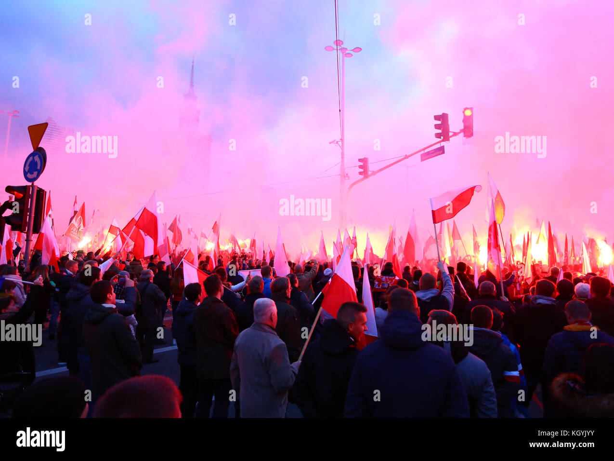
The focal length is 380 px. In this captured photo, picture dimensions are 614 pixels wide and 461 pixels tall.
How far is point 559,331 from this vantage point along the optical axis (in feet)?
15.9

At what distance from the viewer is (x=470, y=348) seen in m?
3.55

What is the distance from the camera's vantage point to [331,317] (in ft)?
14.9

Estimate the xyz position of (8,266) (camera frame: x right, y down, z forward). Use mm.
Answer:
(-4546, 548, 5811)

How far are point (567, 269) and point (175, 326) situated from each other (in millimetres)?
10490

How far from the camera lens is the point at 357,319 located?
10.4 feet

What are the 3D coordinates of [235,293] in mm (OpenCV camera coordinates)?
(-1155, 1019, 6143)

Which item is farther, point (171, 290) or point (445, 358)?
point (171, 290)

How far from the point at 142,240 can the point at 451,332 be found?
10026mm

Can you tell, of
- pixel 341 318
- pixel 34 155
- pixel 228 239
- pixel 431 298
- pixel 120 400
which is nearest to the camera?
pixel 120 400

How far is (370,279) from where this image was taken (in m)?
10.0

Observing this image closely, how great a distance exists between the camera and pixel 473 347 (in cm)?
354

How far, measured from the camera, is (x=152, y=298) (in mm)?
7634

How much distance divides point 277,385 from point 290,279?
3879mm

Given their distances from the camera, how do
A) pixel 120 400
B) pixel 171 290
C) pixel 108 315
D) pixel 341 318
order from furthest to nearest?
1. pixel 171 290
2. pixel 108 315
3. pixel 341 318
4. pixel 120 400

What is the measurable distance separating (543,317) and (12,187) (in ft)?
26.2

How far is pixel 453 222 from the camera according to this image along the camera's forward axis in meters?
14.9

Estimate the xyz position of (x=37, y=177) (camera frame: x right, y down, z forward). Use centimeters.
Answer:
(-452, -88, 639)

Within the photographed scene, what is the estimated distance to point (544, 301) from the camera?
16.3 feet

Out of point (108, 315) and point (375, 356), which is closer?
point (375, 356)

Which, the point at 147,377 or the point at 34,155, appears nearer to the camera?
the point at 147,377

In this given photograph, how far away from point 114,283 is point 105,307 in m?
3.11

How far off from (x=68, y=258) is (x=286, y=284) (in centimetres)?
952
